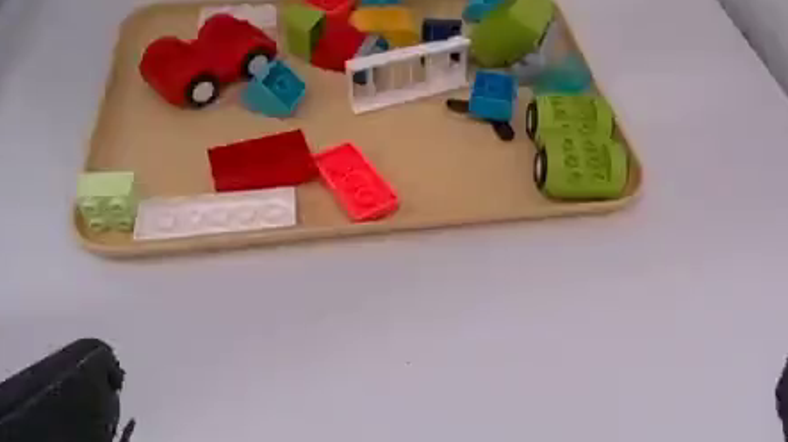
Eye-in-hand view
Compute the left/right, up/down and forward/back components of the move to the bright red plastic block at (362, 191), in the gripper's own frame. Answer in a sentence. You'd move 5.9 cm to the left, 17.0 cm down and 32.0 cm forward.
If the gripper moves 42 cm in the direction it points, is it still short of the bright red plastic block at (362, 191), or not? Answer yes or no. no
